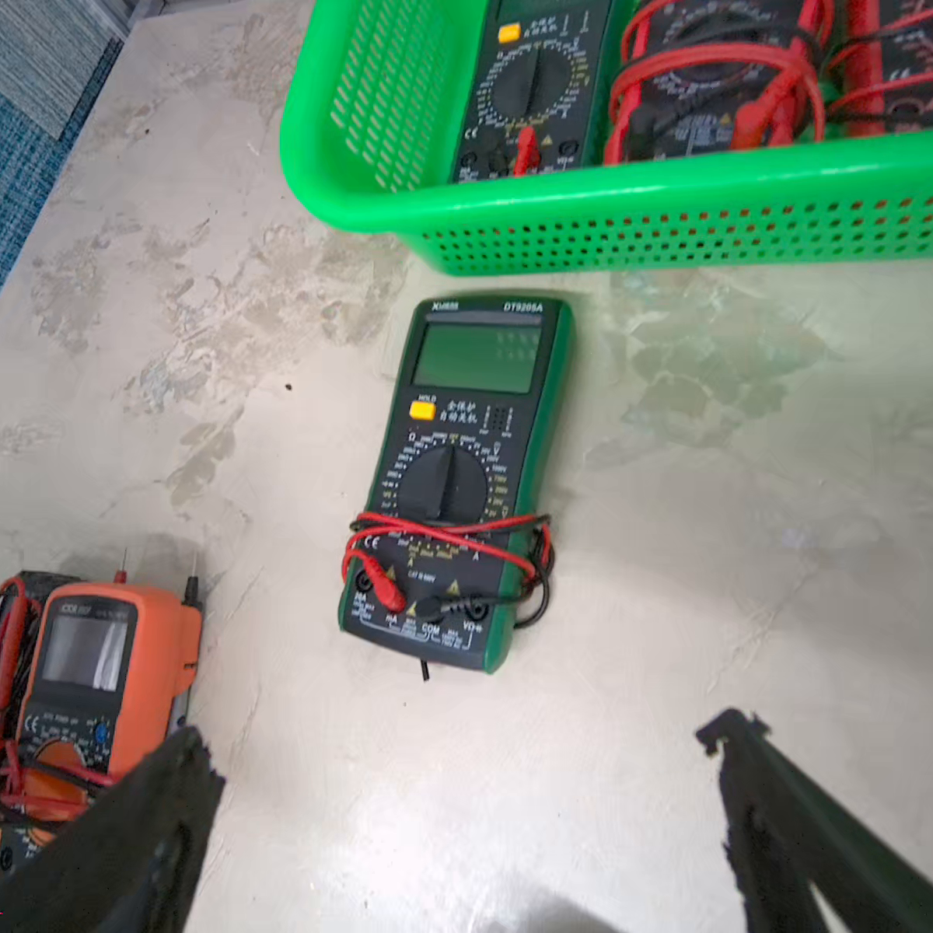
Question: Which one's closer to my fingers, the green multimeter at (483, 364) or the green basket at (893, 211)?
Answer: The green multimeter

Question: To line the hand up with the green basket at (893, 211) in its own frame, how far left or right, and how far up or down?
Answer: Right 15.9 cm, then up 7.9 cm

